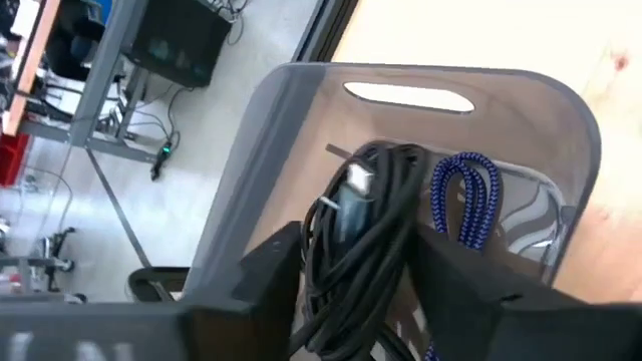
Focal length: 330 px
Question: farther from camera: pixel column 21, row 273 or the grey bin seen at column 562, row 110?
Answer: pixel column 21, row 273

